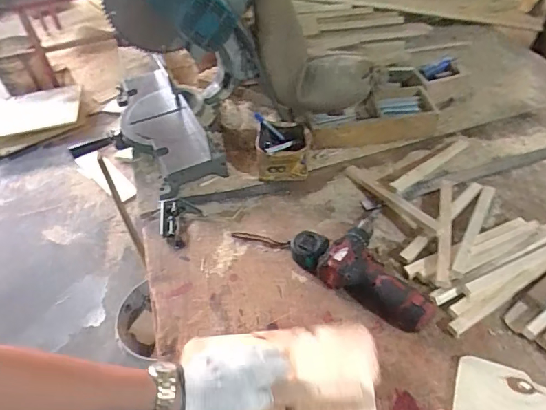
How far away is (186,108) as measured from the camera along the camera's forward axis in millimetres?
984

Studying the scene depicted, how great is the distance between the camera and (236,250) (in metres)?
0.789

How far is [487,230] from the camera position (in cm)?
73.8

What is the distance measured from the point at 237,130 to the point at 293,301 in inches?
18.12

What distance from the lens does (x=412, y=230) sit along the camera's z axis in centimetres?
76.4

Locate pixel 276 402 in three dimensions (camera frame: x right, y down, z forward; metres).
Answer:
(0.004, 0.255, 0.551)

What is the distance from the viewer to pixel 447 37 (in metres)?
1.096

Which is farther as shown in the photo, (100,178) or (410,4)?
(100,178)

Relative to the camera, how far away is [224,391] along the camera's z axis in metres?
0.500

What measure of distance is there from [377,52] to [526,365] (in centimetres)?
71.8

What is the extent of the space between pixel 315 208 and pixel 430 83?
15.96 inches

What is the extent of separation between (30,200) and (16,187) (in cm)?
18.2

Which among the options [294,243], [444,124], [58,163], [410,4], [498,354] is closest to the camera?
[498,354]

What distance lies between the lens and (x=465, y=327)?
2.112 ft

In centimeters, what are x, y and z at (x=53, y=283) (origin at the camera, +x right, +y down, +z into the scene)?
(-89.0, 31.6, 172.9)

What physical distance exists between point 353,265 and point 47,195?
173.2 cm

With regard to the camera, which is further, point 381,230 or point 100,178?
point 100,178

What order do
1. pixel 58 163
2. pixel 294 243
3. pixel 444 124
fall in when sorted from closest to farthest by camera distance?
pixel 294 243, pixel 444 124, pixel 58 163

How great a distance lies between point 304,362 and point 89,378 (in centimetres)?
28.6

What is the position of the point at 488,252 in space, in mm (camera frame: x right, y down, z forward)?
(357, 79, 706)

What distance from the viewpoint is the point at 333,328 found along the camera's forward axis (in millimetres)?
636

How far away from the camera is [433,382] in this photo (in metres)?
0.601

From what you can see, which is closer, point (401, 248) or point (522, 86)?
point (401, 248)
